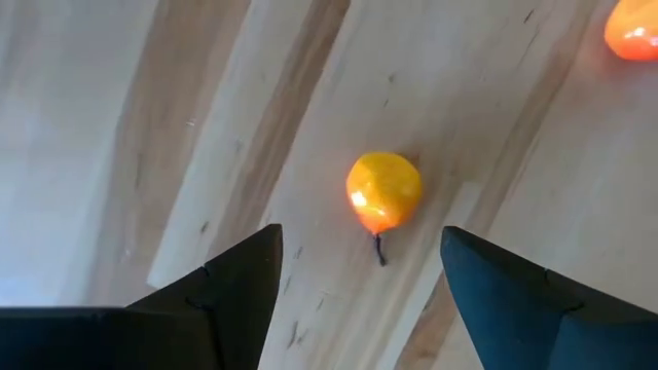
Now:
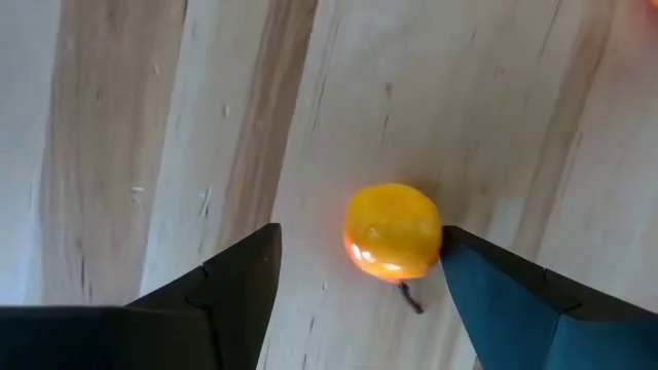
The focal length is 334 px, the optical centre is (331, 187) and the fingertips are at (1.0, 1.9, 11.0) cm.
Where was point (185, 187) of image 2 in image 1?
[225, 128]
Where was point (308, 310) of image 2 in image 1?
[299, 240]
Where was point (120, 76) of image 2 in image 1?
[194, 38]
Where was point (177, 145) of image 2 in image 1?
[226, 96]
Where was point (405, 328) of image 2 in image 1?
[370, 274]
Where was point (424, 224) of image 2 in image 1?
[406, 186]
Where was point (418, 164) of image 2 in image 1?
[406, 141]
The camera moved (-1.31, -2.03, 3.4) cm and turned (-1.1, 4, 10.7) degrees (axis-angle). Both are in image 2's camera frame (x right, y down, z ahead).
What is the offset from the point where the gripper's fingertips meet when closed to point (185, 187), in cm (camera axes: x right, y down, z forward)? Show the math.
Same point in image 1: (225, 128)
Lens distortion: small
Corrected for the turn = (225, 128) rotated by (1.1, -4, -10.7) degrees = (188, 143)
Parallax in y = 143 − 187 = -44 px
Pixels from centre = 143 − 187 = -44 px
Depth = (focal length × move down − pixels from centre × move ahead) ÷ parallax = (334 × (-2.03) − (-44) × 3.4) ÷ (-44) = (-678.02 − (-149.6)) ÷ (-44) = -528.42 ÷ (-44) = 12.0 cm
Right of the camera = (x − centre x) × depth ÷ focal length = (185 − 331) × 12.0 ÷ 334 = -5.2 cm
Down from the camera = (y − centre y) × depth ÷ focal length = (187 − 187) × 12.0 ÷ 334 = 0.0 cm
From the fingertips = (right, down, depth) − fingertips = (-5.2, 0.0, 12.0) − (1.0, 1.9, 11.0) = (-6.2, -1.9, 1.0) cm
Between the fingers? no
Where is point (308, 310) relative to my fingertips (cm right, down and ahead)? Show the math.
Same point in image 1: (299, 240)
Lens distortion: small
Corrected for the turn = (299, 240) rotated by (1.1, -4, -10.7) degrees = (285, 241)
Parallax in y = 241 − 310 = -69 px
Pixels from centre = 241 − 187 = 54 px
Depth = (focal length × move down − pixels from centre × move ahead) ÷ parallax = (334 × (-2.03) − 54 × 3.4) ÷ (-69) = (-678.02 − 183.6) ÷ (-69) = -861.62 ÷ (-69) = 12.5 cm
Right of the camera = (x − centre x) × depth ÷ focal length = (308 − 331) × 12.5 ÷ 334 = -0.9 cm
Down from the camera = (y − centre y) × depth ÷ focal length = (310 − 187) × 12.5 ÷ 334 = 4.6 cm
From the fingertips = (right, down, depth) − fingertips = (-0.9, 4.6, 12.5) − (1.0, 1.9, 11.0) = (-1.9, 2.7, 1.5) cm
Between the fingers? no
